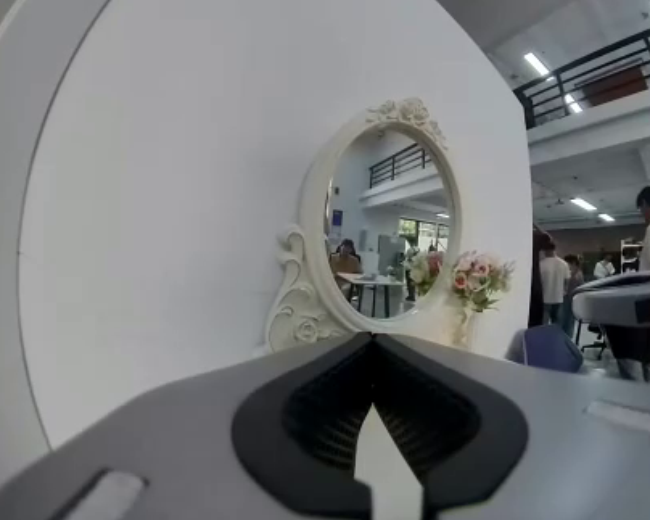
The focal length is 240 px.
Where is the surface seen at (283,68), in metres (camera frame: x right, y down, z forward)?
(-0.127, -0.498, 0.530)

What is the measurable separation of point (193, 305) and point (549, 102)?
13.568 ft

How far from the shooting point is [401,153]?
0.649 meters

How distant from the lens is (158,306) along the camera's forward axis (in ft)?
1.692

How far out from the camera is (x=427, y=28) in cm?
65.8

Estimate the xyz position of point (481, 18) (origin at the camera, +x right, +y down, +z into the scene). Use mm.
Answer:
(2368, -3801, 2199)

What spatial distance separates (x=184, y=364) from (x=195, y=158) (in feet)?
1.550

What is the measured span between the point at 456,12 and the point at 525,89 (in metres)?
1.713

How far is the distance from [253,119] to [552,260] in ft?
12.717

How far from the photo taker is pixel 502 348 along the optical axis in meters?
0.882

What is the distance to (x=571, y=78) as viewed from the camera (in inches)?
61.66

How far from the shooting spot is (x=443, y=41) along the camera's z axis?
692 mm

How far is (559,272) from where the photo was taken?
2.430 meters

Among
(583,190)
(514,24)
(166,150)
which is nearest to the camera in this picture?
(166,150)

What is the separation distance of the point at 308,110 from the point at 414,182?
373 mm

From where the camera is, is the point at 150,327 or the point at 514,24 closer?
the point at 150,327

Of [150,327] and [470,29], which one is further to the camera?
[470,29]

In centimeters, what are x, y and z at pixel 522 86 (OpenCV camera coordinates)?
(278.8, -245.9, 223.8)

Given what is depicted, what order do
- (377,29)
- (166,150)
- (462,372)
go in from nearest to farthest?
(462,372) → (166,150) → (377,29)

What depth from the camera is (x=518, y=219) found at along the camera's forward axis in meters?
0.870

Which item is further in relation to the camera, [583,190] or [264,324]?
[583,190]

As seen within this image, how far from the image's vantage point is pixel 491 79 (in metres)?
0.805

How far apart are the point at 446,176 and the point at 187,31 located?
0.877 meters
